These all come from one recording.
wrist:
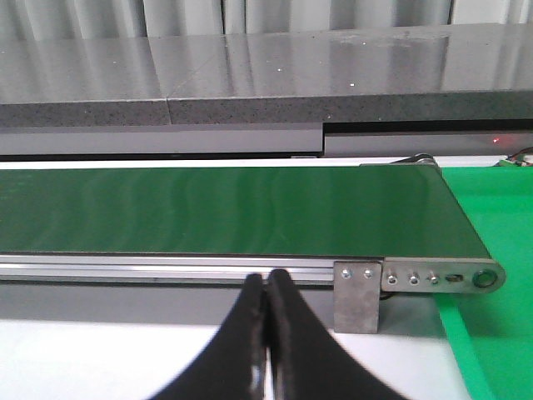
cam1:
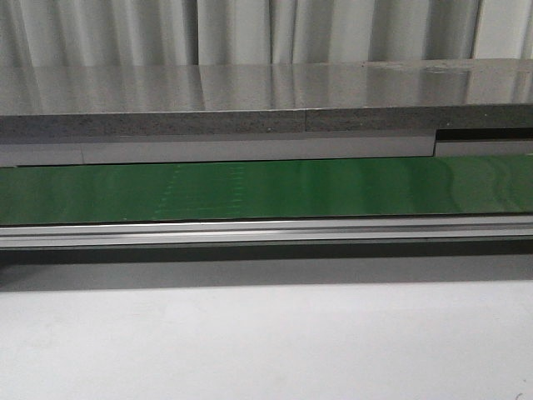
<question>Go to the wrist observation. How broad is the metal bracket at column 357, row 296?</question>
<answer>0.033 metres</answer>
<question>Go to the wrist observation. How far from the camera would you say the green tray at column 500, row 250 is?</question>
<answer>0.401 metres</answer>
